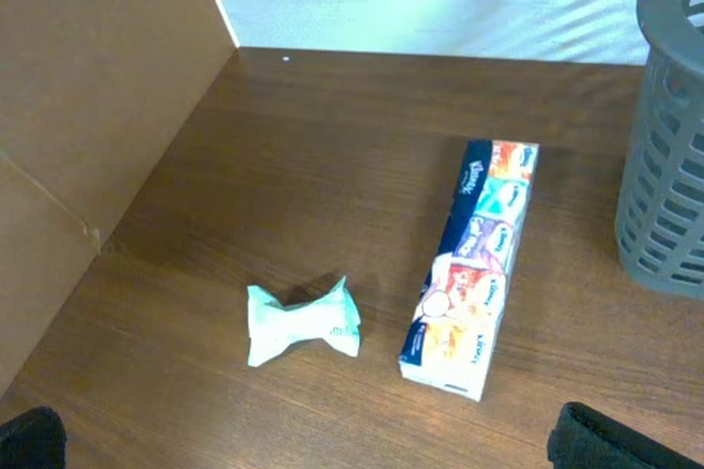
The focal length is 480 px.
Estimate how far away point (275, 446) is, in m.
0.460
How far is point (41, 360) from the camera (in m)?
0.588
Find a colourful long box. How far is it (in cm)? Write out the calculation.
Pixel: (462, 300)
Edge pixels: (438, 253), (510, 273)
Apparent span = sqrt((510 - 438)^2 + (273 - 253)^2) = 75 px
True span ≈ 6.7 cm
Distance from the camera = focal length * true span / apparent span = 480 * 6.7 / 75 = 42.9 cm
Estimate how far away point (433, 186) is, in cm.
56.5
